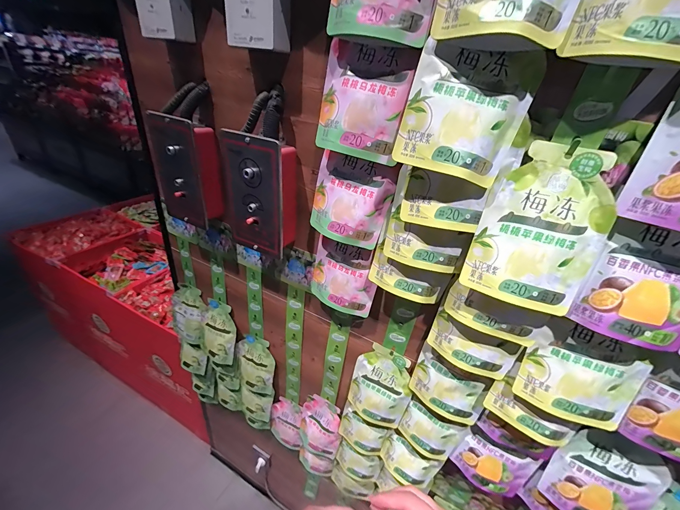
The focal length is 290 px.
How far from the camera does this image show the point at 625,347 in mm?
368

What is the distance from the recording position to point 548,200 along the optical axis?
0.34m

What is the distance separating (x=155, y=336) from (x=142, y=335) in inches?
3.15

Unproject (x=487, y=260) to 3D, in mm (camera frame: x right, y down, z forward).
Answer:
(190, 8, 368)

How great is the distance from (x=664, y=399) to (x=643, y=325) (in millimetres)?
132

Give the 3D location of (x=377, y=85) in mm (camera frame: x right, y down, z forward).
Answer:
(48, -219, 369)

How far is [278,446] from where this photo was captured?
114.8cm

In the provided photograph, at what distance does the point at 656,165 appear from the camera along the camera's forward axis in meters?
0.29

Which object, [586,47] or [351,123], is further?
[351,123]

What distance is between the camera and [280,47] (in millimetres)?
402

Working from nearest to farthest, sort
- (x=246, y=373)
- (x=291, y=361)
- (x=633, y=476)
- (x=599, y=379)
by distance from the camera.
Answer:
(x=599, y=379) → (x=633, y=476) → (x=291, y=361) → (x=246, y=373)

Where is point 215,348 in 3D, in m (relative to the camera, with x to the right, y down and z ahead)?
(-0.380, 0.285, 0.874)

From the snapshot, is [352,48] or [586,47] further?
[352,48]

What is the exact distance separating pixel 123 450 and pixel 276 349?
147.1 cm

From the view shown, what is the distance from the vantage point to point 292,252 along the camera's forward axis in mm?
604

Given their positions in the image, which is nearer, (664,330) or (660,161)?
(660,161)

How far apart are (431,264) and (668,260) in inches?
9.76

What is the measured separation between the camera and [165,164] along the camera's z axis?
603mm

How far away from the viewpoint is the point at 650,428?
0.38 m

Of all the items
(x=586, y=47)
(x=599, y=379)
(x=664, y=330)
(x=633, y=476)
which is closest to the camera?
(x=586, y=47)

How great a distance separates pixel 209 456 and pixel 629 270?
5.940 ft

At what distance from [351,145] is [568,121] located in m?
0.25

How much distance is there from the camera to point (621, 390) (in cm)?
37.8
